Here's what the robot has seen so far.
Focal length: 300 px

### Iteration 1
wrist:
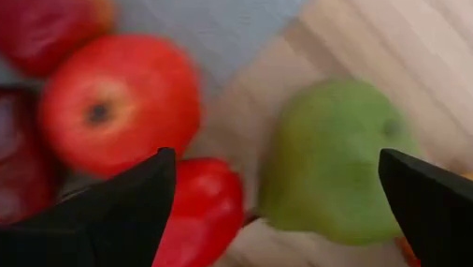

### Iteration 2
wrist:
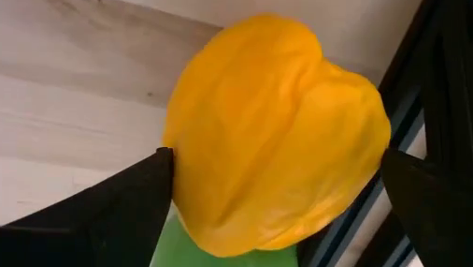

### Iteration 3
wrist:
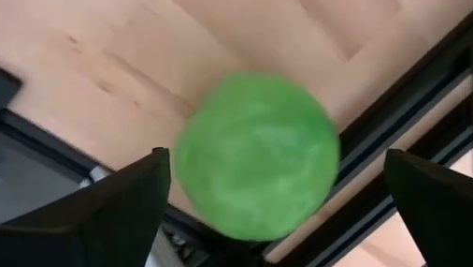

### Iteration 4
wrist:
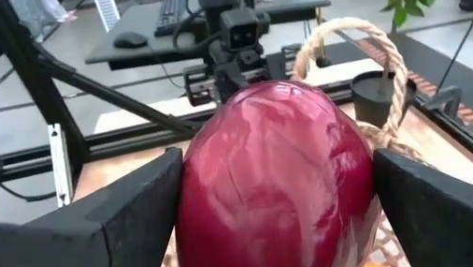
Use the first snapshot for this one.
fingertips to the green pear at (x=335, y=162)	0.032 meters.
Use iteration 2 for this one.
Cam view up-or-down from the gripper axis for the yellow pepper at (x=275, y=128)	Up.
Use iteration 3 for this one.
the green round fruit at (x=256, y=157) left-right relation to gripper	Left.
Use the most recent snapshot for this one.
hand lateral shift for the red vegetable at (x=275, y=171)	0.005 meters to the left.
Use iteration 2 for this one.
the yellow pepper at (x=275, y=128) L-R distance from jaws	0.005 meters to the left.
